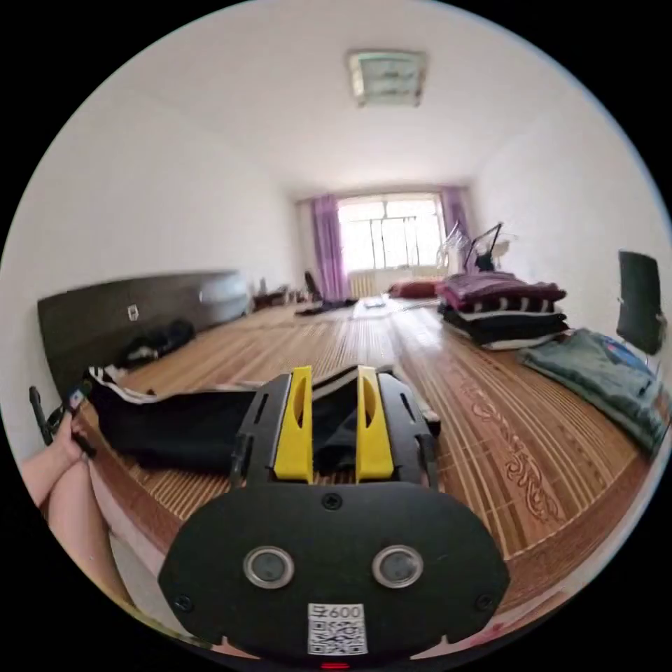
From where the picture was taken, the spot at pixel (225,248) is about 2.11 m away.
Seen from the camera, the spot at pixel (474,213) lies at a depth of 3.37 m.
The distance from the camera to the spot at pixel (260,270) is 2.85 m.
Between the spot at pixel (452,191) and the spot at pixel (255,292), the more distant from the lens is the spot at pixel (452,191).
The spot at pixel (354,276) appears at a camera distance of 4.56 m.
The distance from the camera to the spot at pixel (355,338) comes out to 0.80 m.
